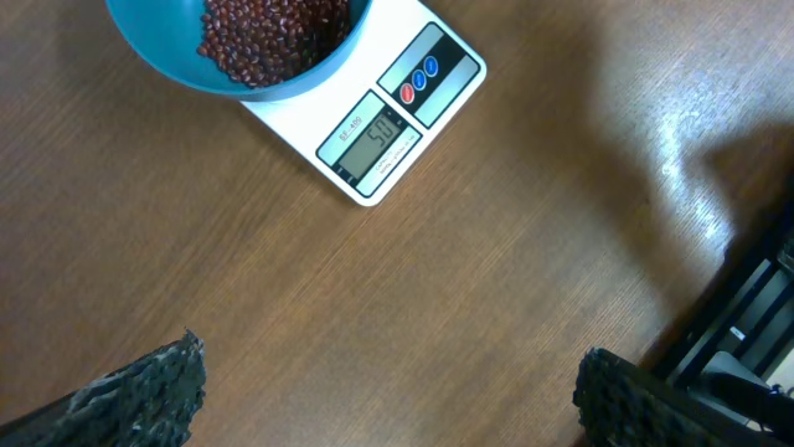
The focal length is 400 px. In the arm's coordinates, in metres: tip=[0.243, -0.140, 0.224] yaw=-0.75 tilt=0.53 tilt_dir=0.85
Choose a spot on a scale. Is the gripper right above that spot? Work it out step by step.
Scale: at (365, 122)
Going straight down, the gripper lands at: (402, 286)
Offset right in the image: about -0.029 m
Offset up in the image: about 0.128 m
Image right, in the arm's axes = (cos(yaw), sin(yaw)) = (cos(-0.75), sin(-0.75)) = (0.732, -0.682)
Image up, in the arm's axes = (-sin(yaw), cos(yaw)) = (0.682, 0.732)
Move = offset right * image right + offset up * image up = -0.029 * (0.732, -0.682) + 0.128 * (0.682, 0.732) = (0.066, 0.113) m
Target = tip + move = (0.243, -0.140) + (0.066, 0.113) = (0.309, -0.027) m
Distance to move = sqrt(0.066^2 + 0.113^2) = 0.131 m
Lined up (within 0.02 m)? 0.131 >= 0.02, so no
